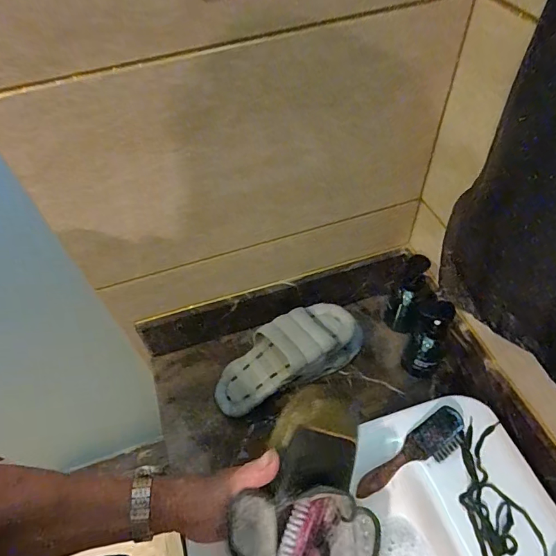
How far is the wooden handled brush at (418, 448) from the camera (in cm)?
56.1
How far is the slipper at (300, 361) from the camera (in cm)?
73.0
